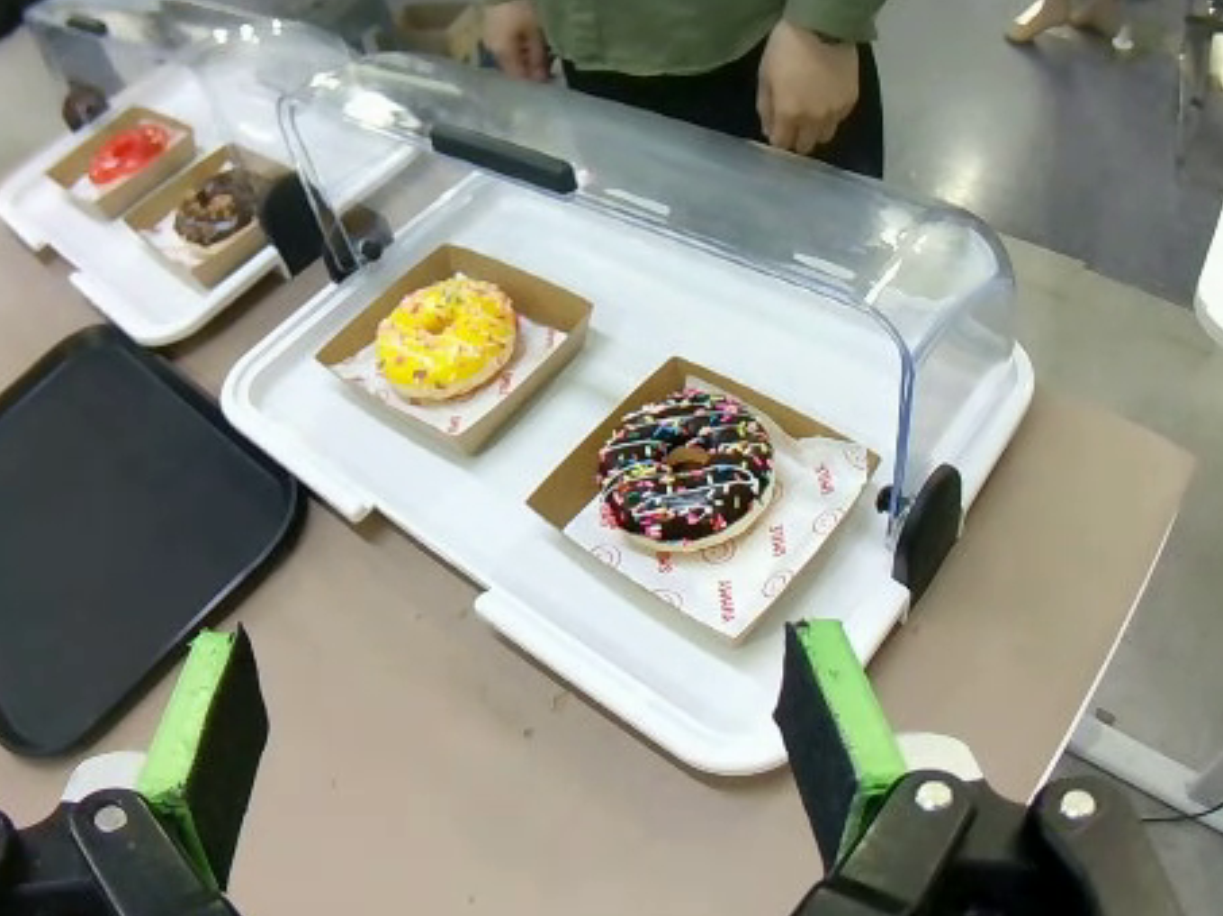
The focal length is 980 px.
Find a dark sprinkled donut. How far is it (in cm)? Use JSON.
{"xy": [684, 468], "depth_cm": 50.2}
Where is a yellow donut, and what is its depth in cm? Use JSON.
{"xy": [446, 339], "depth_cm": 61.1}
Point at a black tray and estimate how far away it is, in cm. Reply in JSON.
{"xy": [98, 514], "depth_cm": 61.4}
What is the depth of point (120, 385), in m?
0.70
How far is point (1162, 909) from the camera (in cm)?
6.9
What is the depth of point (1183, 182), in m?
1.84
